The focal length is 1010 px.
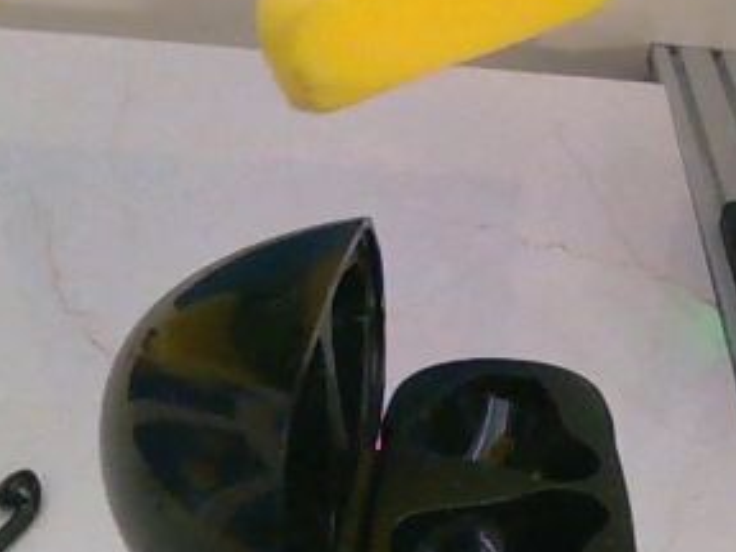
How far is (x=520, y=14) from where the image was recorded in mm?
96

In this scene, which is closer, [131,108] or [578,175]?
[578,175]

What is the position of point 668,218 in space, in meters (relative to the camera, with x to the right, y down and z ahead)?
(0.155, -0.030, 0.507)

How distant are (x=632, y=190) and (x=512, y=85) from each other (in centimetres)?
13.2

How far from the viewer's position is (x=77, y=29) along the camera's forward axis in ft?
2.396

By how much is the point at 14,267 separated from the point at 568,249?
25.6cm

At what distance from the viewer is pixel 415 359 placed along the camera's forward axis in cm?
41.9

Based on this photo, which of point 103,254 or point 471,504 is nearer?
point 471,504

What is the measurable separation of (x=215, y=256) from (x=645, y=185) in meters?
0.230

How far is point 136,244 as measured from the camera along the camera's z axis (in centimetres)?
48.3

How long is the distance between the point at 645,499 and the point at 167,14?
0.501m

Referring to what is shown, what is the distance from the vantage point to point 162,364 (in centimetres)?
7.2

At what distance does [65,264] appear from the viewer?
0.470 meters

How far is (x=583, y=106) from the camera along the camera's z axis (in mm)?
604

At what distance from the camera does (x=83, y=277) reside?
0.463 m

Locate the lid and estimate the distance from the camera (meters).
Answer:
[238,440], 0.065 meters

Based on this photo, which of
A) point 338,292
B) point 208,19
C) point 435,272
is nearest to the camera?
point 338,292

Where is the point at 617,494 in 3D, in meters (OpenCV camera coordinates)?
(0.020, 0.018, 0.079)
